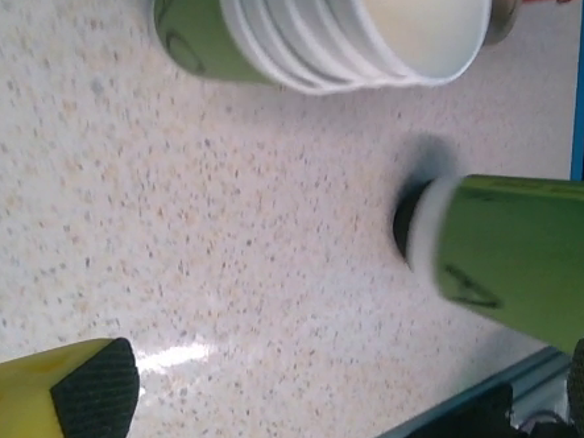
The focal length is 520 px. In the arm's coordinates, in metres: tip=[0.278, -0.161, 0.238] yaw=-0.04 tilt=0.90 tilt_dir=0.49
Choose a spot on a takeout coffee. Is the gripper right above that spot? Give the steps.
Takeout coffee: at (543, 257)
Where the gripper would land: (15, 224)
Error right in the picture ≈ 0.143 m
Error up in the picture ≈ -0.007 m
Picture right, in the arm's axes = (cos(yaw), sin(yaw)) = (cos(-0.04), sin(-0.04)) = (0.999, -0.040)
Picture up, in the arm's axes = (-sin(yaw), cos(yaw)) = (0.040, 0.999)
Move = error right * picture right + error up * picture up = 0.143 * (0.999, -0.040) + (-0.007) * (0.040, 0.999) = (0.143, -0.013) m
New position = tip + move = (0.278, -0.161) + (0.143, -0.013) = (0.421, -0.174) m
Distance to move = sqrt(0.143^2 + (-0.013)^2) = 0.144 m
Lined up (within 0.02 m)? 0.144 >= 0.02, so no
